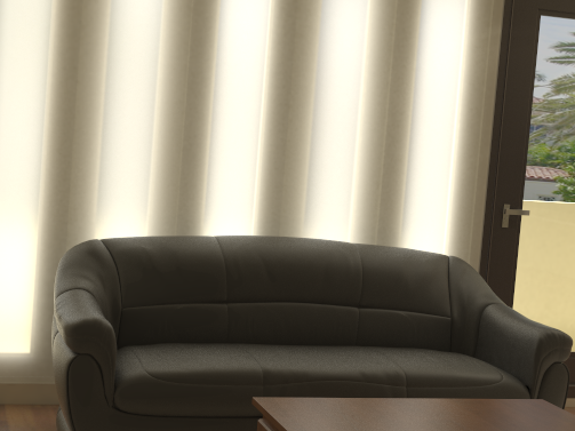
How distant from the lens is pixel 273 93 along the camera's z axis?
5228 mm

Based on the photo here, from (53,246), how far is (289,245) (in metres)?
1.17

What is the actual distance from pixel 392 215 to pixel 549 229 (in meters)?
1.01

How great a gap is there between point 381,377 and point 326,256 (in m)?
0.80

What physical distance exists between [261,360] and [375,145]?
1573 millimetres

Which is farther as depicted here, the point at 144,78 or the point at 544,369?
the point at 144,78

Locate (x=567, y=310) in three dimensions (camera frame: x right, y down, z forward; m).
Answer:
(1.61, 0.55, 6.00)

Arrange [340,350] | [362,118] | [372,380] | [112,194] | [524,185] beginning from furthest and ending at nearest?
[524,185], [362,118], [112,194], [340,350], [372,380]

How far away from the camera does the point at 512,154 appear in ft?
18.9

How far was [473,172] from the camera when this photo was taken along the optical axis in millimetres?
5638

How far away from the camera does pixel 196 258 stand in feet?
15.7

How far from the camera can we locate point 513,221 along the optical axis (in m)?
5.79

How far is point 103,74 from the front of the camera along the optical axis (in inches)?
194

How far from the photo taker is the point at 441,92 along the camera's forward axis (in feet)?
18.1

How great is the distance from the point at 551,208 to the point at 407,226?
0.93 m

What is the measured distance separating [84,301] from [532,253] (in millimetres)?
2743

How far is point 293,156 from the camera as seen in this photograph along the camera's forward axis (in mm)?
5296

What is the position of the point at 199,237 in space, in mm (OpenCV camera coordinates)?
(-430, 106, 4933)

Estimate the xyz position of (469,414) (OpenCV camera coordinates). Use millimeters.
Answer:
(653, 717, 3731)

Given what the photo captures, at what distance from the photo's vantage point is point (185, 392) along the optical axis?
414 cm

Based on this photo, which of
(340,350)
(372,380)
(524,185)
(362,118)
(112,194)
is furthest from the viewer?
(524,185)

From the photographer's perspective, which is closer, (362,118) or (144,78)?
(144,78)

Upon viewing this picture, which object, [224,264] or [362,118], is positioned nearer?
[224,264]
